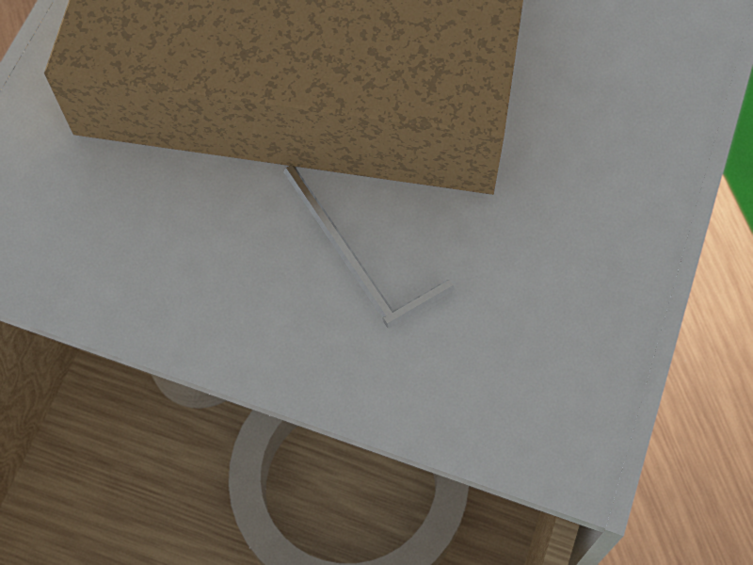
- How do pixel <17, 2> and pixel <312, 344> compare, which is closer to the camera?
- Pixel <312, 344>.
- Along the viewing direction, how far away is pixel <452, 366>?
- 376mm.
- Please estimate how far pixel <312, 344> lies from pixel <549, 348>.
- 79mm.
